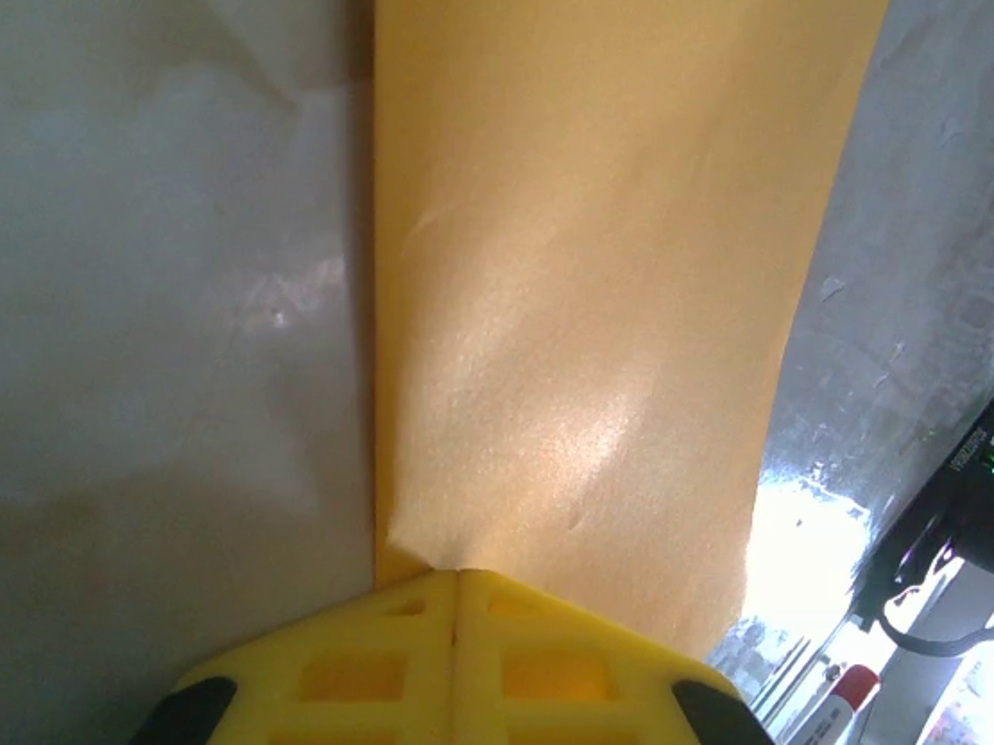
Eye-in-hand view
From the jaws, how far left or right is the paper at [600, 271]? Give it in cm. right by 1.8
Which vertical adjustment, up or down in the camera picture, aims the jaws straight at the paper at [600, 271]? up
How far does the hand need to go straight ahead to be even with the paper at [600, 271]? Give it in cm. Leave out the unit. 1.3
